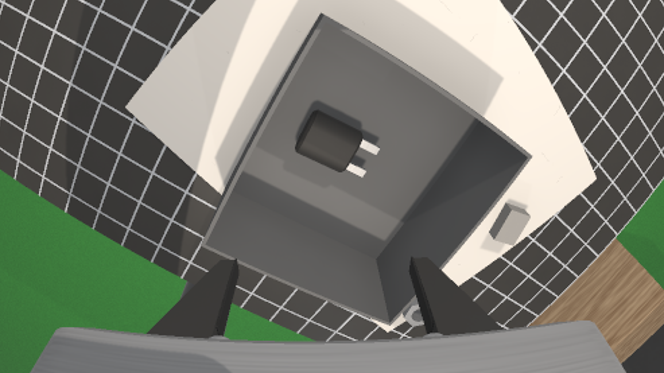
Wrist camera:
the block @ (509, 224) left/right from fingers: right 18.0 cm
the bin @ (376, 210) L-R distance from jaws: right 4.9 cm
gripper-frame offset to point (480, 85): right 13.2 cm; up 1.4 cm; forward 21.7 cm
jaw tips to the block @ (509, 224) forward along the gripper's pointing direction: 20.4 cm
